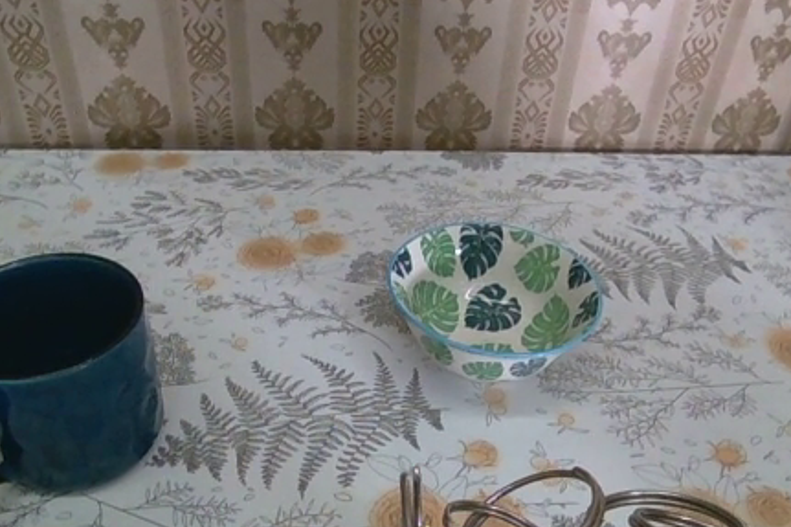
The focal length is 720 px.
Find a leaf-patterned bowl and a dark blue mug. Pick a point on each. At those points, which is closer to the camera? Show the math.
Leaf-patterned bowl: at (496, 298), depth ≈ 46.3 cm
Dark blue mug: at (43, 340), depth ≈ 35.7 cm
Depths: 35.7 < 46.3
Closer: dark blue mug
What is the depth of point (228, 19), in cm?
57.2
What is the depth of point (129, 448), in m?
0.35
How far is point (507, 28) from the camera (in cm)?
59.8
